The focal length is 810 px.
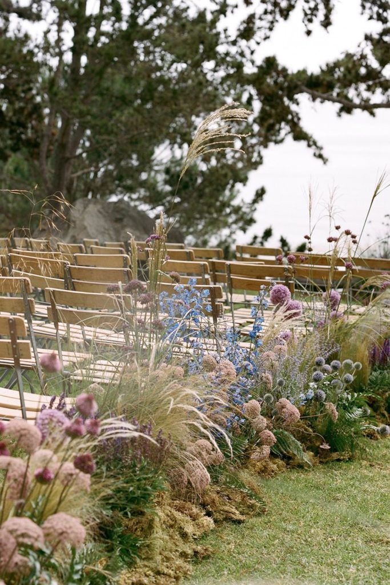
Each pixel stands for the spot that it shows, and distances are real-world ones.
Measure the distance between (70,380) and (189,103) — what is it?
12.2 metres

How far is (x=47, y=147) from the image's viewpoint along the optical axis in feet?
54.4

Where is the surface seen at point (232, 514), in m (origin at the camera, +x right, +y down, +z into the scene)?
(0.15, 0.91, 3.34)

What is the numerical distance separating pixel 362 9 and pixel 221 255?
5.64 m

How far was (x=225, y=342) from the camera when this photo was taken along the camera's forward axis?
4.16 m

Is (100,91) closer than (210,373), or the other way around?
(210,373)

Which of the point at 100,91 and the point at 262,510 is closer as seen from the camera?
the point at 262,510

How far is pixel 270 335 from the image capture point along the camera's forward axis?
4316 millimetres

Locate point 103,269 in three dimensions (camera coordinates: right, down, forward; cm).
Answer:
(-57, -14, 507)

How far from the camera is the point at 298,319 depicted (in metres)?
4.81

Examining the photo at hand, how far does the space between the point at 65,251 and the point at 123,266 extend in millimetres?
1895

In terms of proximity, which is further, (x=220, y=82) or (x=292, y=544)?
(x=220, y=82)

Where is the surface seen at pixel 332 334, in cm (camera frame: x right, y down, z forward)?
(85, 26, 502)

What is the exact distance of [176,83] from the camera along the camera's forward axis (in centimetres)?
1530

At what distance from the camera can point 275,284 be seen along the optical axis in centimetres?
477

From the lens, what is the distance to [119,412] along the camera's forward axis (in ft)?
9.82

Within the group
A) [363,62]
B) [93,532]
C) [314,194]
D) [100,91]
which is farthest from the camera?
[100,91]

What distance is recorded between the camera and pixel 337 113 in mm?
12930

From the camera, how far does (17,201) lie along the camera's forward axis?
1858 cm

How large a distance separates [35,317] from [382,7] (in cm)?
758

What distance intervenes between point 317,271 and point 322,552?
3.90 m

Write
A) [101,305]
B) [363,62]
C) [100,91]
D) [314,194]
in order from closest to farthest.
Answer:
[101,305] < [314,194] < [363,62] < [100,91]

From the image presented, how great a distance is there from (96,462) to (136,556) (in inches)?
13.5
